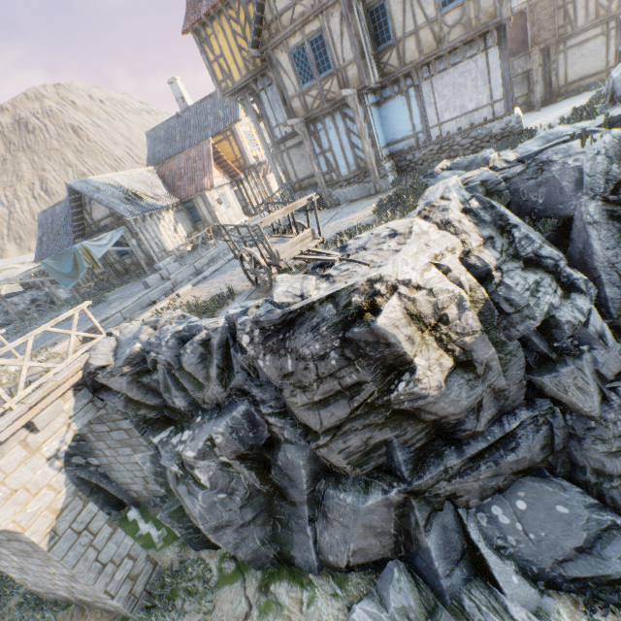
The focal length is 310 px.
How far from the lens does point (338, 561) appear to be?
7.41 metres

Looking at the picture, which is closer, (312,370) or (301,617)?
(312,370)

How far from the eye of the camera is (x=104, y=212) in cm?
1925

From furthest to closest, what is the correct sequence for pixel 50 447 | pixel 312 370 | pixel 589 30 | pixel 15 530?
1. pixel 589 30
2. pixel 50 447
3. pixel 15 530
4. pixel 312 370

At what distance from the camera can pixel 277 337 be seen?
5.92 m

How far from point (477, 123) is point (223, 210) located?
17.6m

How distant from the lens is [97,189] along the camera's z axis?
18.7 metres

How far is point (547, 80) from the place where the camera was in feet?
59.5

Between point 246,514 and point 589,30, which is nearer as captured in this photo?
point 246,514

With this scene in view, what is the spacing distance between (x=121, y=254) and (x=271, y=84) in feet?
44.9

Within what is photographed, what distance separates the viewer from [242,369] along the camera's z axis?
674 cm

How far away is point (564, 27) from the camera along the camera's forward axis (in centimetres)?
1691

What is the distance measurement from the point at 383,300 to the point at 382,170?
34.5ft

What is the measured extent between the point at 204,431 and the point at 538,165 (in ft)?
35.7

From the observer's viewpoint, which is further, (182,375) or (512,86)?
(512,86)

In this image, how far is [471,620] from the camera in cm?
638

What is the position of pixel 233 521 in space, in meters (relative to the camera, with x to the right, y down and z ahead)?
(-1.91, 5.22, 7.68)

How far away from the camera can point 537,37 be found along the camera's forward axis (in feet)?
56.8

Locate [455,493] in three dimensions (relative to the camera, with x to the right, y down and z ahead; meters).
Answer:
(3.26, 4.12, 6.99)

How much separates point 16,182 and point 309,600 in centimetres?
10042

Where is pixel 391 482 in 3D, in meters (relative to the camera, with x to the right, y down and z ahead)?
(1.77, 3.77, 6.79)

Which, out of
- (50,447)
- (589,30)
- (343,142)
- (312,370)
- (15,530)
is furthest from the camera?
(589,30)

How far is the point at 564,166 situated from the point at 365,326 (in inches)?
276
